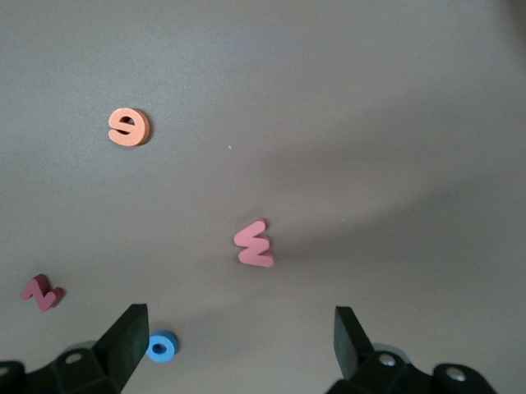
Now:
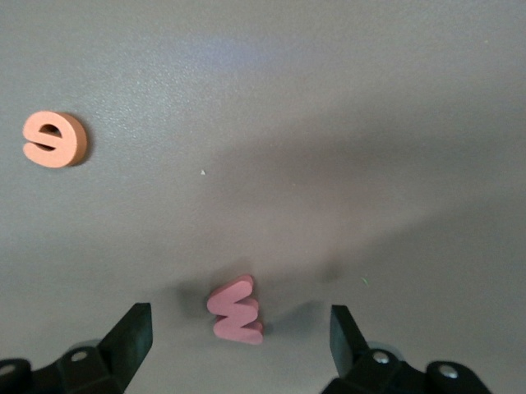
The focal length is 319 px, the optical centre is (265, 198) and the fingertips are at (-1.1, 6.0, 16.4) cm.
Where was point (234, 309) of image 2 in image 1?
[253, 242]
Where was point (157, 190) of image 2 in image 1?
[197, 160]
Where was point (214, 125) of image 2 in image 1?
[237, 114]
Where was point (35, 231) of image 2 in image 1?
[113, 193]
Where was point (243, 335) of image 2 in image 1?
[259, 260]
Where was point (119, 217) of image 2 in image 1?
[171, 180]
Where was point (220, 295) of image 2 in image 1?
[243, 231]
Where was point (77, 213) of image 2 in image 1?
[142, 179]
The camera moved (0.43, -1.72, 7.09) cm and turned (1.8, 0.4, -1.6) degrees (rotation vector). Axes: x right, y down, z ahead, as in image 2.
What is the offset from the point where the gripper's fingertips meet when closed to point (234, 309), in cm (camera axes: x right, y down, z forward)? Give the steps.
In image 1: (253, 242)
Lens distortion: small
Without the rotation = (253, 242) rotated by (-1.8, -0.4, 1.6) degrees = (249, 252)
Disparity in y = 252 - 309 = -57 px
Pixels from centre = 252 - 198 = 54 px
Depth = (focal length * move down - pixels from centre * move ahead) / disparity = (319 * (-1.72) - 54 * 7.09) / (-57) = (-548.68 - 382.86) / (-57) = -931.54 / (-57) = 16.3 cm
Right of the camera = (x - centre x) * depth / focal length = (234 - 265) * 16.3 / 319 = -1.6 cm
Down from the camera = (y - centre y) * depth / focal length = (309 - 198) * 16.3 / 319 = 5.7 cm
From the fingertips = (right, down, depth) - fingertips = (-1.6, 5.7, 16.3) - (-1.1, 6.0, 16.4) = (-0.5, -0.3, -0.1) cm
If I closed now, would that point be between the fingertips? yes
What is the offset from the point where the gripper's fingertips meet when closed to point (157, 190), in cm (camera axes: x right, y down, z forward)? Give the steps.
In image 1: (197, 160)
Lens distortion: small
Without the rotation = (197, 160) rotated by (-1.8, -0.4, 1.6) degrees = (196, 168)
Disparity in x = 196 - 157 = 39 px
Pixels from centre = 196 - 265 = -69 px
Depth = (focal length * move right - pixels from centre * move ahead) / disparity = (319 * 0.43 - (-69) * 7.09) / 39 = (137.17 - (-489.21)) / 39 = 626.38 / 39 = 16.1 cm
Right of the camera = (x - centre x) * depth / focal length = (157 - 265) * 16.1 / 319 = -5.5 cm
Down from the camera = (y - centre y) * depth / focal length = (190 - 198) * 16.1 / 319 = -0.4 cm
From the fingertips = (right, down, depth) - fingertips = (-5.5, -0.4, 16.1) - (-1.1, 6.0, 16.4) = (-4.4, -6.4, -0.3) cm
If I closed now, would that point be between the fingertips? no
